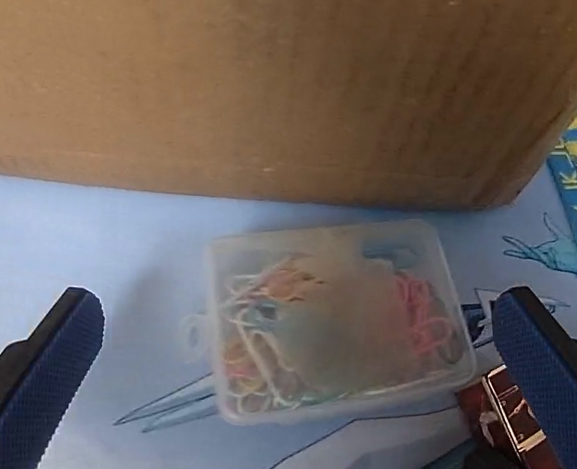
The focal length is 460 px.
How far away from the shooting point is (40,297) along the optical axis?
135mm

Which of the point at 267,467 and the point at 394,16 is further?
the point at 267,467

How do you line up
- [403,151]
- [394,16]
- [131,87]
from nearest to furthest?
[394,16]
[131,87]
[403,151]

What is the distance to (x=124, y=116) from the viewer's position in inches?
4.61

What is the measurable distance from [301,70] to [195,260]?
7.5 cm

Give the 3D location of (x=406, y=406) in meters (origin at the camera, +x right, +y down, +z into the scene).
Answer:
(0.035, 0.054, 0.132)

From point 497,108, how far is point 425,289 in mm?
54

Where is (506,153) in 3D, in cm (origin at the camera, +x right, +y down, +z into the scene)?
(6.6, -2.3, 12.7)

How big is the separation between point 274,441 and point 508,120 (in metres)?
0.111

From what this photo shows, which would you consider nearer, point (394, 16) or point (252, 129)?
point (394, 16)

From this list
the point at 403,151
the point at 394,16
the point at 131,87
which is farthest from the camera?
the point at 403,151

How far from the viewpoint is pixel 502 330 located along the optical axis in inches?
4.17

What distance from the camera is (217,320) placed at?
0.118m

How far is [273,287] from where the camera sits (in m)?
0.123

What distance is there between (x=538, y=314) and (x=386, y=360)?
0.041m

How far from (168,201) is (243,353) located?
0.219ft

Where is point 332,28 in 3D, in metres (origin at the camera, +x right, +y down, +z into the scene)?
(0.009, -0.043, 0.089)

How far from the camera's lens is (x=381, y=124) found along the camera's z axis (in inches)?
4.64

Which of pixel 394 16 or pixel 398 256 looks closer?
pixel 394 16

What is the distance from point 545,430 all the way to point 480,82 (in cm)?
8.2

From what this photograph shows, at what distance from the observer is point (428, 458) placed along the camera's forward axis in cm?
12.4

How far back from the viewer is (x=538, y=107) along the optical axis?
0.352ft

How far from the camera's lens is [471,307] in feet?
0.492
